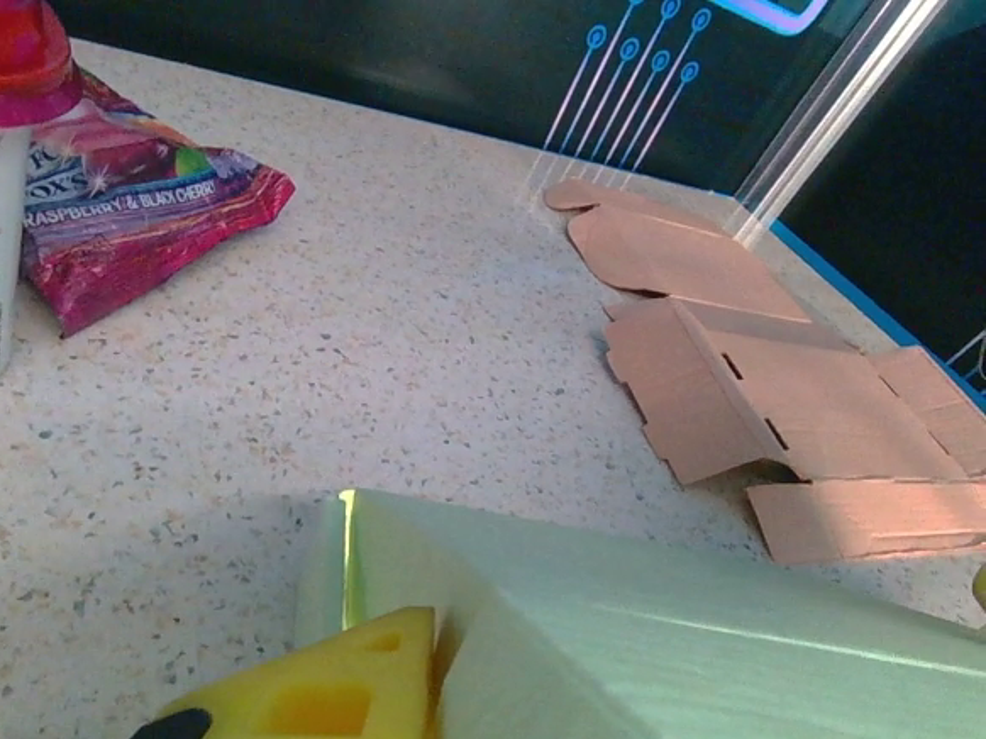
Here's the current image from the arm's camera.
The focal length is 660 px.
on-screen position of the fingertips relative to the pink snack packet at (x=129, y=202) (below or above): below
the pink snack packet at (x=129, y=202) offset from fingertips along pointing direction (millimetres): 166
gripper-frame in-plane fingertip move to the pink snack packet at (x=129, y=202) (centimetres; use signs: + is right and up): (-11, 3)
